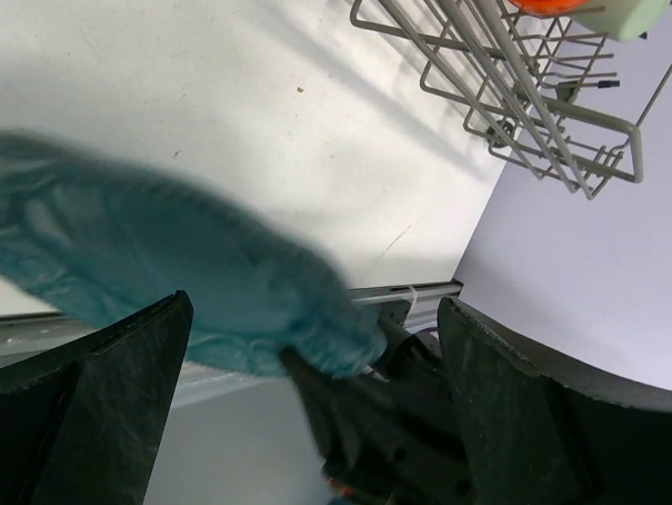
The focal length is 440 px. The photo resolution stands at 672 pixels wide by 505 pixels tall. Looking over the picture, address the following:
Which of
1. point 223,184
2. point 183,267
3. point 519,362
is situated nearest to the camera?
point 519,362

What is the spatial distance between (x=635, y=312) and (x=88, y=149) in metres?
0.691

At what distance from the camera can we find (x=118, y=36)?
8.57 inches

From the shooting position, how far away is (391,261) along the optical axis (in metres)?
0.546

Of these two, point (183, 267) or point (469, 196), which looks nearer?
point (183, 267)

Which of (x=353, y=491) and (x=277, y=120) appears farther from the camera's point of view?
(x=277, y=120)

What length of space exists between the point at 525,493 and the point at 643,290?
658mm

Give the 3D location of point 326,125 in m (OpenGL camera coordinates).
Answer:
(-0.008, 0.104, -0.355)

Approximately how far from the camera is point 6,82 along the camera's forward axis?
0.635 feet

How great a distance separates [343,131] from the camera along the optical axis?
0.374 meters

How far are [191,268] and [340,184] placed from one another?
21.2 centimetres

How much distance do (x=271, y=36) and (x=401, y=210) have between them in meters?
0.272

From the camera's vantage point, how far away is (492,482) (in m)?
0.100

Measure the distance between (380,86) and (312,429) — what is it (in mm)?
286

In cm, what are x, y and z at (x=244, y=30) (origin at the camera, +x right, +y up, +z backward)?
(-5.7, 13.8, -26.7)

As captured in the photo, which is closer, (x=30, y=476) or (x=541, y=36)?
(x=30, y=476)

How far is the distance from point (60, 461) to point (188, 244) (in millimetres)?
149

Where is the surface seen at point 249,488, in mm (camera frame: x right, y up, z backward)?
(-108, -294, -536)

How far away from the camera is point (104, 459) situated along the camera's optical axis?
0.304ft

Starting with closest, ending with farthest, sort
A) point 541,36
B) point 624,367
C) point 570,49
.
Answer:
point 541,36 < point 570,49 < point 624,367

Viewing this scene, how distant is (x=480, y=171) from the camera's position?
617mm

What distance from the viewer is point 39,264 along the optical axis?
215 millimetres

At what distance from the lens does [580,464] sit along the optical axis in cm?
6.5
